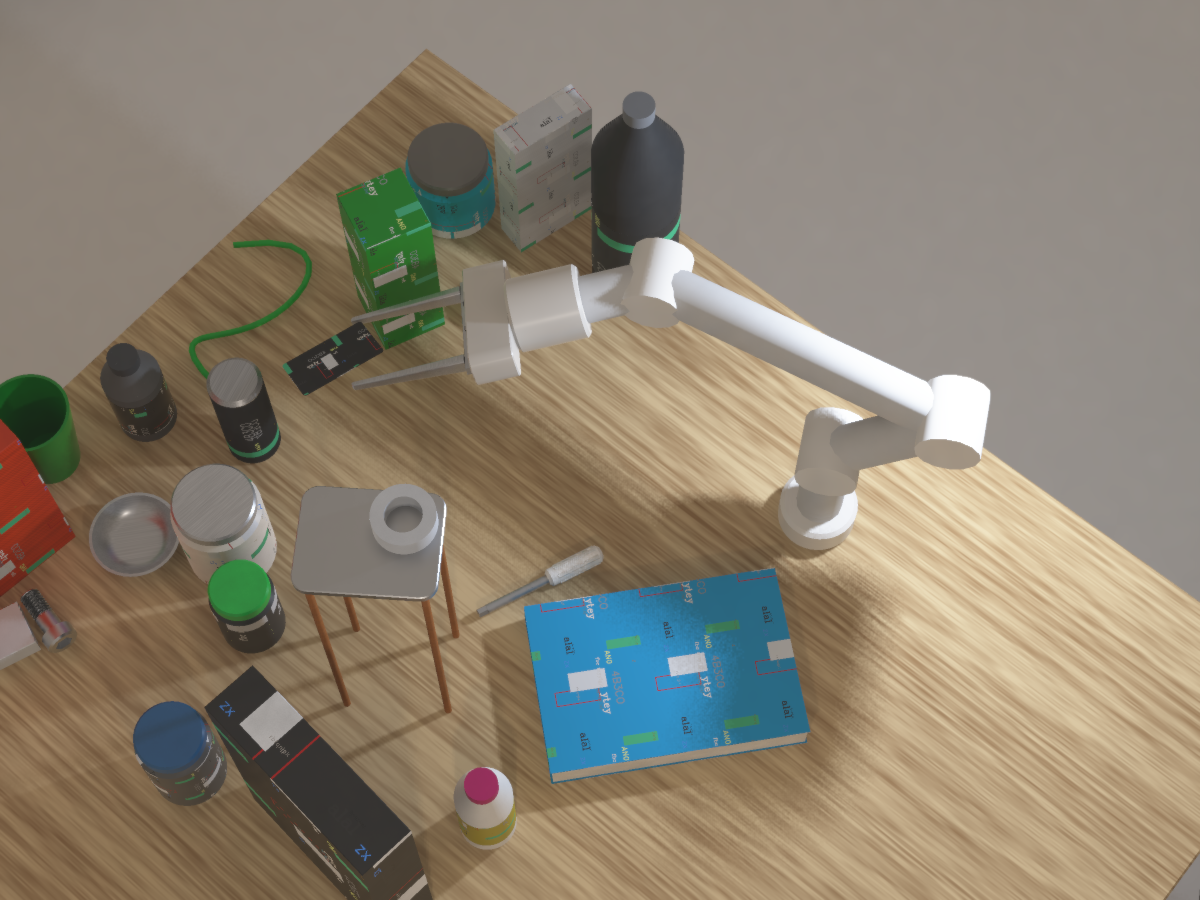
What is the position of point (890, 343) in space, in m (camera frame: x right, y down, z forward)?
(0.428, -0.157, 3.073)

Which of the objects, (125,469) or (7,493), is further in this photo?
(125,469)

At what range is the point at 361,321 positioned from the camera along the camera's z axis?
1982mm

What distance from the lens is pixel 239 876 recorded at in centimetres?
190.4

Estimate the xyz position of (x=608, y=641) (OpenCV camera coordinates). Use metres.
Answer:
(0.008, 0.180, 1.965)

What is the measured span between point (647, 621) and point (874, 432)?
0.292m

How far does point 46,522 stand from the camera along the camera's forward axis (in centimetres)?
198.5

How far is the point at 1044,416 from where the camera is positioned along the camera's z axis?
3.022 metres

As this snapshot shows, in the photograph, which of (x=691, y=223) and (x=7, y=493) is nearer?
(x=7, y=493)

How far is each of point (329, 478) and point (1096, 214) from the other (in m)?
1.547

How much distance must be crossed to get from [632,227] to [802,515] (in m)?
0.323

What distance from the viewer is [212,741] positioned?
186.8 cm

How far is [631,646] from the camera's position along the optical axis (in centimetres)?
196.3

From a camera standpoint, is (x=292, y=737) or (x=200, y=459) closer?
(x=292, y=737)

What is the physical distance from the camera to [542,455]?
208.5cm

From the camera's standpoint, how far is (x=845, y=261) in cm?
313.3

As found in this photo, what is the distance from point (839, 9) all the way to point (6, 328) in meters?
1.387
